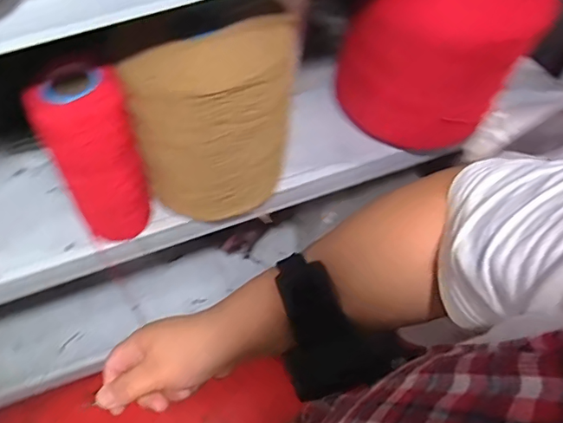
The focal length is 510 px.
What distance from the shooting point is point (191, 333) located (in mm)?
375

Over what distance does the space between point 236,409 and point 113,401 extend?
93.6cm

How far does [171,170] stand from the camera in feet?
2.338

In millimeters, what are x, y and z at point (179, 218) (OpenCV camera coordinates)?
(-172, 10, 833)

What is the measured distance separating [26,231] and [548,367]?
784 millimetres

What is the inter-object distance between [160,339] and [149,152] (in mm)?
380

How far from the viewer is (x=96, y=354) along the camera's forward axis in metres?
1.131

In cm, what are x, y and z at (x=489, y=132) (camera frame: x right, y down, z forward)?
(33.4, -13.3, 92.0)

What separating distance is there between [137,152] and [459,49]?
46.7 cm

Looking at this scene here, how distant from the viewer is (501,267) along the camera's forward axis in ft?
0.931

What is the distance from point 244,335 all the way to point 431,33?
0.547 meters

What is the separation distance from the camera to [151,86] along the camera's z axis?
0.603 metres

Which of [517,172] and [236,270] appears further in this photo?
[236,270]

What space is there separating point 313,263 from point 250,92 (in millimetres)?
298

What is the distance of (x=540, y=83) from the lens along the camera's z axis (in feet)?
3.587

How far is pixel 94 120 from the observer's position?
1.992 ft

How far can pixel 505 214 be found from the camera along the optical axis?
30.3 centimetres

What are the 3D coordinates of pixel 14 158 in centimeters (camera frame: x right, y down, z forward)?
(-48.4, -9.7, 85.3)

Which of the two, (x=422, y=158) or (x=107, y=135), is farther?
(x=422, y=158)

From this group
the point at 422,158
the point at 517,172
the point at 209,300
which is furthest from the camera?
the point at 209,300

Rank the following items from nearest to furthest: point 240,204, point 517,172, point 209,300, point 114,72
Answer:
point 517,172
point 114,72
point 240,204
point 209,300

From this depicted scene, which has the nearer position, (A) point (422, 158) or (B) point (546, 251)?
(B) point (546, 251)

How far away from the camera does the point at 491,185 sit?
348 millimetres
